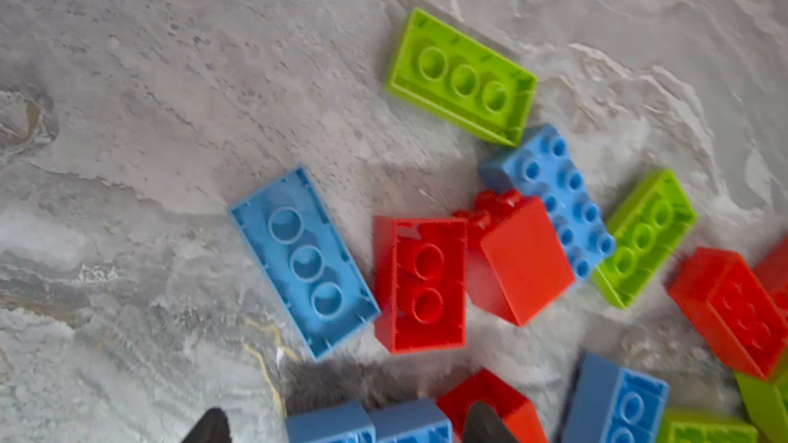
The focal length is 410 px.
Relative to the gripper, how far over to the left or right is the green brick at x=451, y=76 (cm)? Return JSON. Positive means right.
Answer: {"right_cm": 4.7}
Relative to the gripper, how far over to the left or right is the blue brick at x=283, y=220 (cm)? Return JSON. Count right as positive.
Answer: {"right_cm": -2.1}
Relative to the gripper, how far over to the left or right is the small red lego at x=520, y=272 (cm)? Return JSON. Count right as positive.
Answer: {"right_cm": 7.1}
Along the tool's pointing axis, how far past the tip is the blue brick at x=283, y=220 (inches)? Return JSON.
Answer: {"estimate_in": 2.8}
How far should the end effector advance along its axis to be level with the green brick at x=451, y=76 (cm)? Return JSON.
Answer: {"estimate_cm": 11.0}
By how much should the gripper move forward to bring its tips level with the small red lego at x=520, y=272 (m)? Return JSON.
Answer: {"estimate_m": 0.068}
